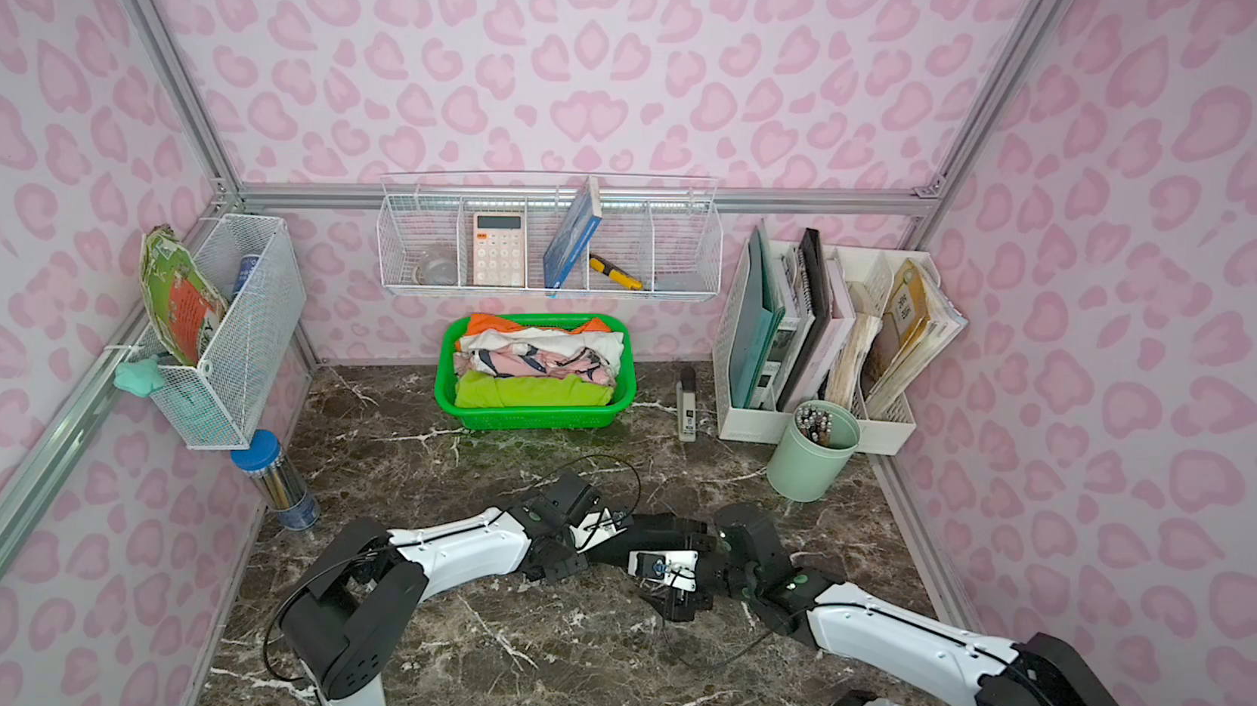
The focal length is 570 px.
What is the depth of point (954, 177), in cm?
92.3
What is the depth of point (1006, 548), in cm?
86.9
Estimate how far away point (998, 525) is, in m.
0.883
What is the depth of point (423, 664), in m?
0.837
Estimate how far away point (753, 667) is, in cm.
83.3
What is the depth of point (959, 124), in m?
0.893
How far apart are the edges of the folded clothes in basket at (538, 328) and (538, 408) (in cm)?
16.9
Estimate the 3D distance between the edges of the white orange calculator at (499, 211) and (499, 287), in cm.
12.9
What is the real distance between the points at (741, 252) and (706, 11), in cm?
40.3
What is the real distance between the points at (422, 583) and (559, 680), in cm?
44.5
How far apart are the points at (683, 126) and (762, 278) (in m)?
0.274
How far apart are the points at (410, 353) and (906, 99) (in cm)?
101.2
